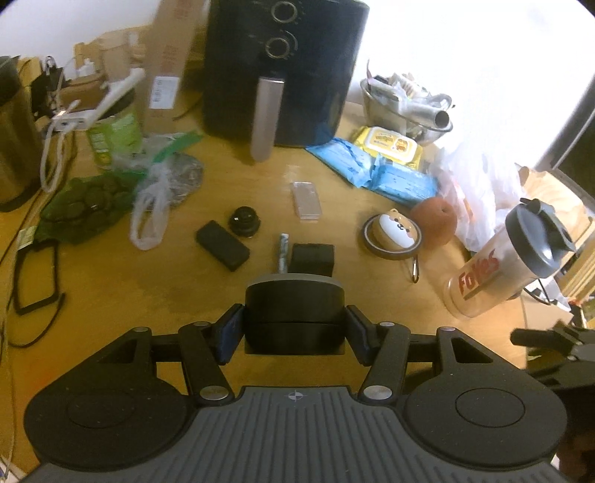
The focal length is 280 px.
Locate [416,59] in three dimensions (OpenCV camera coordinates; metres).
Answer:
(0.316, -0.493, 0.546)

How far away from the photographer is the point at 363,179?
1.417 feet

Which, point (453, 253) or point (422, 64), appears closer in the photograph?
point (453, 253)

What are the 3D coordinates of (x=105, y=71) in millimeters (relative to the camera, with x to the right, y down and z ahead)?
(-275, -257, 266)

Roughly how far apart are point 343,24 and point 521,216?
0.333 meters

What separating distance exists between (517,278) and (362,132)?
1.255ft

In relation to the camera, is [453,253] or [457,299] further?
[453,253]

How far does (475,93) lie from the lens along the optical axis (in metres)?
0.578

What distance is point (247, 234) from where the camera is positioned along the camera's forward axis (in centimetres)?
34.5

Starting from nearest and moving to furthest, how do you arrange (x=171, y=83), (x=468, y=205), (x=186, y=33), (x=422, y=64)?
(x=186, y=33) → (x=171, y=83) → (x=468, y=205) → (x=422, y=64)

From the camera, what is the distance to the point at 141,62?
0.329 metres

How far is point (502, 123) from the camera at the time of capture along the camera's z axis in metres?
0.581

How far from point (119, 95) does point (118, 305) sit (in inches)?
11.52

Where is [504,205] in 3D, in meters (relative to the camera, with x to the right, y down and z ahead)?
(0.396, -0.082, 0.408)

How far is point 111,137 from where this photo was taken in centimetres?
32.5

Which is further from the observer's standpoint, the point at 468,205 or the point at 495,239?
the point at 468,205

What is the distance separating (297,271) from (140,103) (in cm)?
35.9

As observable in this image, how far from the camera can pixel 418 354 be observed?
92 millimetres

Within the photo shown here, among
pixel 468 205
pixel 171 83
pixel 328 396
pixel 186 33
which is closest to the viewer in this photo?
pixel 328 396

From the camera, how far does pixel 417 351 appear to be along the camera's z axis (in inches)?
3.60

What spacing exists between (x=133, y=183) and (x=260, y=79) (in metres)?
0.221

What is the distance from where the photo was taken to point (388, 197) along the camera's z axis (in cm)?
43.9

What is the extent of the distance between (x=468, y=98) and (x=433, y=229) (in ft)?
1.800
